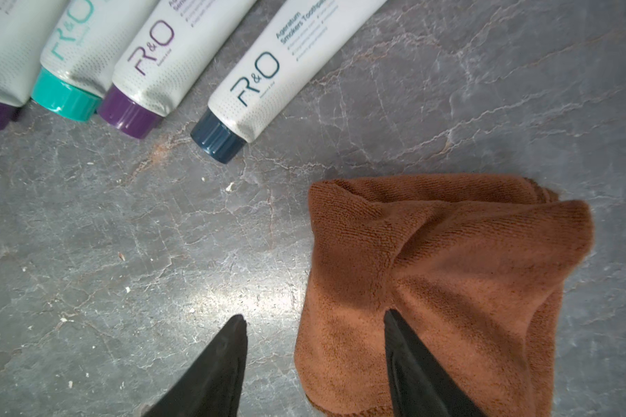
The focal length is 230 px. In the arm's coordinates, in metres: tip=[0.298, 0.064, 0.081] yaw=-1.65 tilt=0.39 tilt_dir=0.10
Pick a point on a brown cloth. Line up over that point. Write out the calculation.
Brown cloth: pixel (467, 285)
Where the gripper would land: (319, 300)
Error right in the picture ≈ 0.080 m
Error up in the picture ≈ 0.008 m
Picture right, in the arm's axes = (cos(yaw), sin(yaw)) = (cos(-1.65), sin(-1.65)) = (-0.079, -0.997)
Picture up, in the arm's axes = (-sin(yaw), cos(yaw)) = (0.997, -0.079)
Move = error right × picture right + error up × picture up = 0.080 × (-0.079, -0.997) + 0.008 × (0.997, -0.079) = (0.002, -0.080) m
New position = tip + move = (0.298, 0.064) + (0.002, -0.080) = (0.300, -0.016) m
Distance to move = √(0.002² + (-0.080)²) = 0.080 m
Lined up to begin with (within 0.02 m)? 0.080 ≥ 0.02, so no
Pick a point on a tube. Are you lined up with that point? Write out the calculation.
Tube: pixel (187, 29)
Where the gripper would land: (319, 300)
Error right in the picture ≈ -0.077 m
Error up in the picture ≈ 0.139 m
Picture right, in the arm's axes = (cos(yaw), sin(yaw)) = (cos(-1.65), sin(-1.65)) = (-0.079, -0.997)
Picture up, in the arm's axes = (-sin(yaw), cos(yaw)) = (0.997, -0.079)
Move = error right × picture right + error up × picture up = -0.077 × (-0.079, -0.997) + 0.139 × (0.997, -0.079) = (0.145, 0.066) m
New position = tip + move = (0.298, 0.064) + (0.145, 0.066) = (0.443, 0.130) m
Distance to move = √(0.145² + 0.066²) = 0.159 m
Lined up (within 0.02 m)? 0.159 ≥ 0.02, so no
